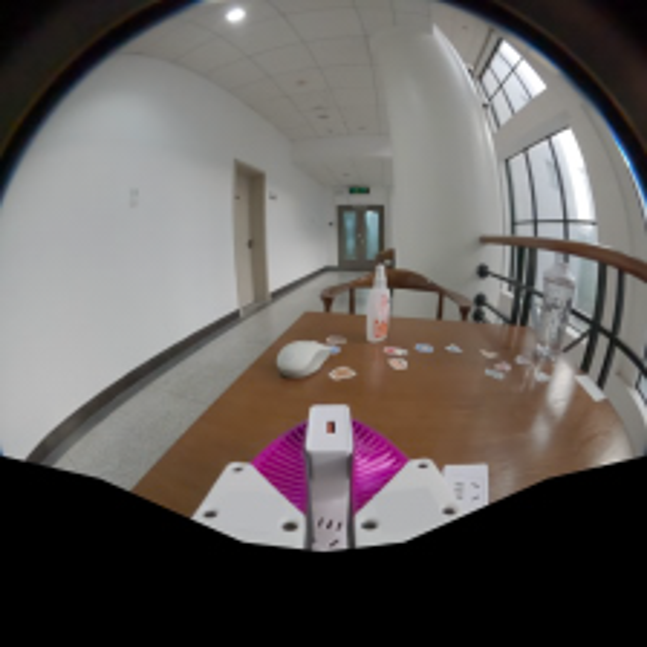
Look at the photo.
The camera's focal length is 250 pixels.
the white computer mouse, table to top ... 3.7 cm
